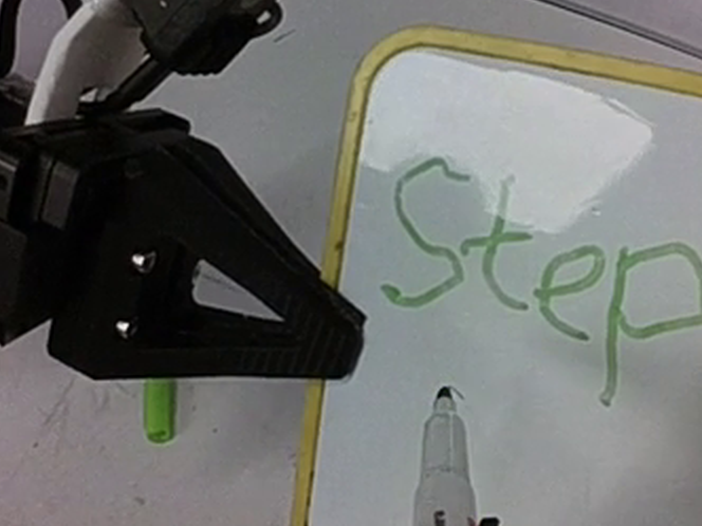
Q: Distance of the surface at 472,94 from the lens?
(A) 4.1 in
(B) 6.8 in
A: (B)
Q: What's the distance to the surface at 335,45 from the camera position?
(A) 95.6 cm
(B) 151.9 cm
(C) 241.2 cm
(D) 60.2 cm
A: (D)
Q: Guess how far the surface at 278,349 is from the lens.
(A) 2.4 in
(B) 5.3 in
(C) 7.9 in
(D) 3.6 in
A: (C)
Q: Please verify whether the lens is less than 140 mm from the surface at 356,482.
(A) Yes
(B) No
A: (B)
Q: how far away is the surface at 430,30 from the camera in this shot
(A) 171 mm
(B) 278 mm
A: (A)
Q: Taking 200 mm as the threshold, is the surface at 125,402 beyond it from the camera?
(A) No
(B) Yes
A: (B)
